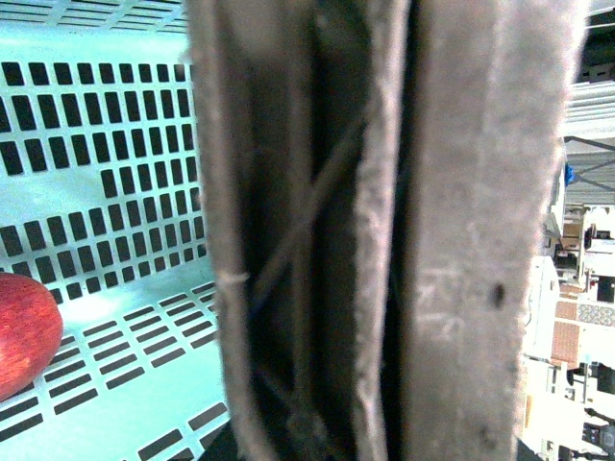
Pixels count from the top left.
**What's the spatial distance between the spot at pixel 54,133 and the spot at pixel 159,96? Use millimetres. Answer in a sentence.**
As the crow flies, the spot at pixel 54,133 to the spot at pixel 159,96 is 75 mm.

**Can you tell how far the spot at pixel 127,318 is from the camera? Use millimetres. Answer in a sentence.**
The spot at pixel 127,318 appears at a camera distance of 296 mm.

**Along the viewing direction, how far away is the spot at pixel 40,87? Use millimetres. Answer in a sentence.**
The distance from the camera to the spot at pixel 40,87 comes out to 232 mm.

